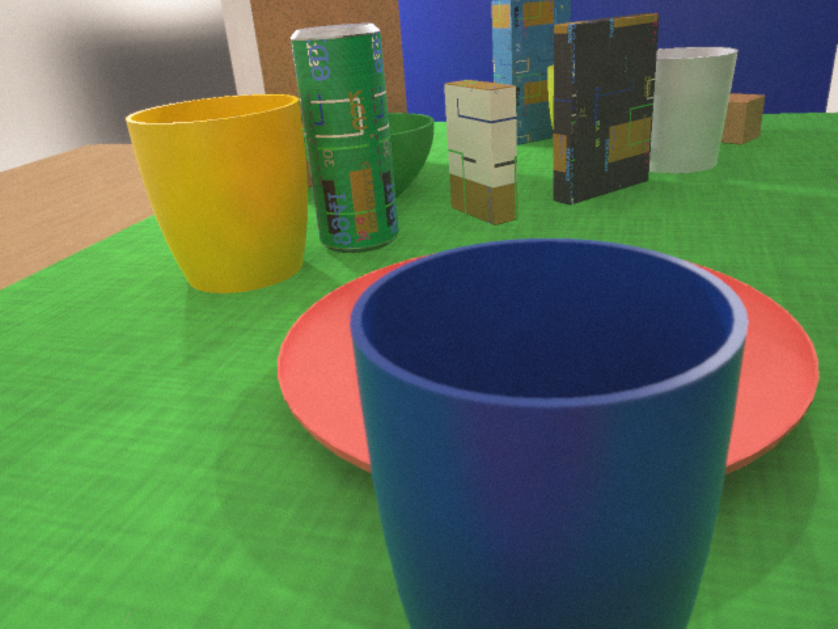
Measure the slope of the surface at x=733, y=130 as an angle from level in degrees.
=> 90 deg.
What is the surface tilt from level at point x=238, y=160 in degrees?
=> 88 deg.
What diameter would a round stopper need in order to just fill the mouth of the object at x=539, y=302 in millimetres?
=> 61 mm.
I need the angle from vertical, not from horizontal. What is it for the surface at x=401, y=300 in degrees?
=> 0 deg.
